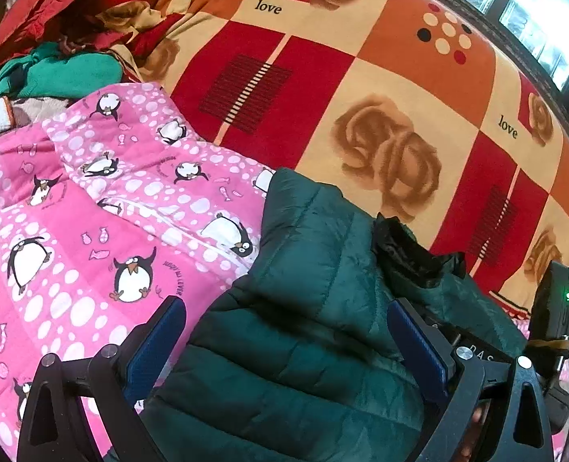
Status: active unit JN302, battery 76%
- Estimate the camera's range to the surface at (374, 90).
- Roughly 13.7 inches from the viewpoint.
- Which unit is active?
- The active unit is JN302.
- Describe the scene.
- A dark green quilted garment lies on pink fabric printed with penguins and white dots. Behind it is a red, orange and tan fabric with roses and the word "love", and more cloth is piled at the upper left. Dark gripper fingers with blue pads reach in from the bottom.
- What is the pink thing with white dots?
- A fabric sheet or blanket with penguins
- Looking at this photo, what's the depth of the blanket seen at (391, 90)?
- About 13.5 inches.
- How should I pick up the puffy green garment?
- Pinch a fold of its soft fabric firmly and lift slowly, since it is loose and may unfold.
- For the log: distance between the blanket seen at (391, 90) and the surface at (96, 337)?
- Around 19.2 inches, point to point.
